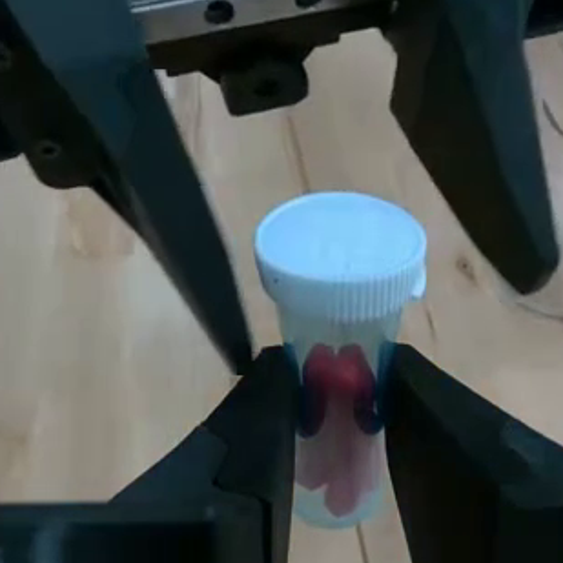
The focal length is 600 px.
**Tell me the distance from the viewpoint to the white cap located at <337, 237>. Measure in centimeters. A rough figure will do. Return JSON.**
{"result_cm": 9}

**Check whether the width of the white cap located at <337, 237> is under 1 centimetre. Return JSON.**
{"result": false}

